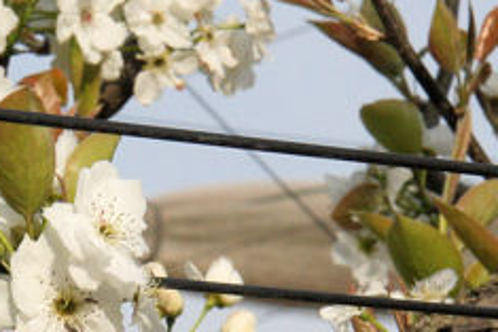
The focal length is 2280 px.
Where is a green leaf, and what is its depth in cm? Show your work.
Pixel: (20, 157)
Edge pixels: (13, 94), (28, 218)
Span in the image = sqrt((28 - 13)**2 + (218 - 94)**2) = 125 px
True span ~ 3.5 cm
Depth = focal length * true span / span in the image = 2280 * 3.5 / 125 = 63.8 cm
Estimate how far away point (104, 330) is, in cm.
62.8
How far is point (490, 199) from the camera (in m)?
0.89
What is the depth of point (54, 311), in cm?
62.3
